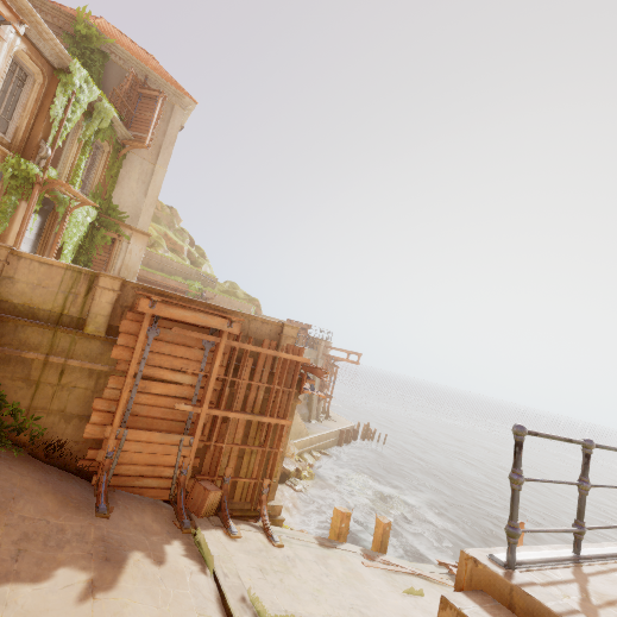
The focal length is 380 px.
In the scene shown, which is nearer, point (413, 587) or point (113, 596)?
point (113, 596)

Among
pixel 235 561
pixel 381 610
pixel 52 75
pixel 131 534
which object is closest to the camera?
pixel 131 534

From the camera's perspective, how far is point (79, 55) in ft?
55.6

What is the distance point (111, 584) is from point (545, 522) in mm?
34621

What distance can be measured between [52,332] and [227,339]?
4.13 metres

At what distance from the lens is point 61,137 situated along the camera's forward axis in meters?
14.6

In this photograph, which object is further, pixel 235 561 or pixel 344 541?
pixel 344 541

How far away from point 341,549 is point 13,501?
863cm

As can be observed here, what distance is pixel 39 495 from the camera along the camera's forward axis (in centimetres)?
729

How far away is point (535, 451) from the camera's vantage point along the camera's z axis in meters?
77.5

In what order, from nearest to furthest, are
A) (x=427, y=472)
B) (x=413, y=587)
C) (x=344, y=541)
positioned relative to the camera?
(x=413, y=587), (x=344, y=541), (x=427, y=472)

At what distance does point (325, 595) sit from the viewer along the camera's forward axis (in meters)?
8.64

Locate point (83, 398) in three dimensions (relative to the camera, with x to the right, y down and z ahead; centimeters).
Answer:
(-534, 211, 881)

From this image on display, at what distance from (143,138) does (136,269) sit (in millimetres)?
7021

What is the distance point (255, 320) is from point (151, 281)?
59.3 feet

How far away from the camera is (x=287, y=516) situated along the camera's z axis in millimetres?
17465

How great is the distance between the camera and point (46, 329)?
8.35m

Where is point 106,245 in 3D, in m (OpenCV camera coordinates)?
(-10.78, -3.38, 19.38)

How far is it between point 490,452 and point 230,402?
6052cm

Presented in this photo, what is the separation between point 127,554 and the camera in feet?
22.5

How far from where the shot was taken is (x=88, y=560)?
6.38 m

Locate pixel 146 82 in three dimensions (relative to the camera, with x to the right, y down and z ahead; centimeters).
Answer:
(-879, -1224, 1942)

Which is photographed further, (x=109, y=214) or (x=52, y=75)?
(x=109, y=214)
